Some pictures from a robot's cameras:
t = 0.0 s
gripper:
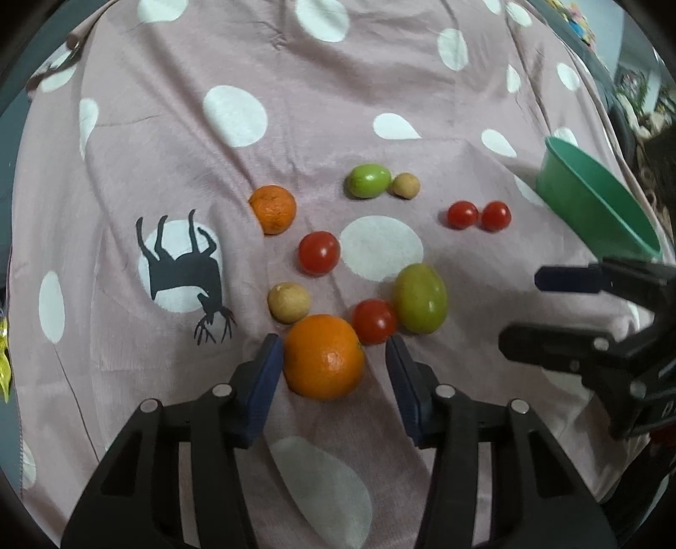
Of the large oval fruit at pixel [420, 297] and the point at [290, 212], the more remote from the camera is the point at [290, 212].
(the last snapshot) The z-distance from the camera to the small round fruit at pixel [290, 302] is 0.156 metres.
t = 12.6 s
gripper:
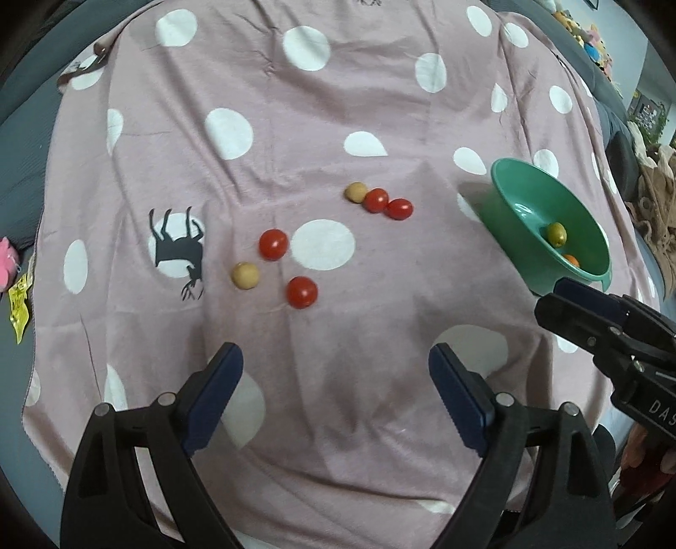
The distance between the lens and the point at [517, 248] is 0.218 metres.
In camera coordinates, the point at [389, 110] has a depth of 0.334 metres.
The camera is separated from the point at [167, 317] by 0.211 metres.
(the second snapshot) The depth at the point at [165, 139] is 0.222 metres.
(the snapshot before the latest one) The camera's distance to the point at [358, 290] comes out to 0.182 metres.
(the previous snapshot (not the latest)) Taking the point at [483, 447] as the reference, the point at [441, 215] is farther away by 0.128 metres.
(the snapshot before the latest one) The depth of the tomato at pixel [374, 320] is 0.148 metres.
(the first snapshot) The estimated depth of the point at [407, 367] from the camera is 0.092 metres.
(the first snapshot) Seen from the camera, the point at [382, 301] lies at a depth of 0.153 metres.
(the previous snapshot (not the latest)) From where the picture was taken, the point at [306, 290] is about 0.180 metres away.
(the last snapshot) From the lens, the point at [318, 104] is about 0.305 metres away.
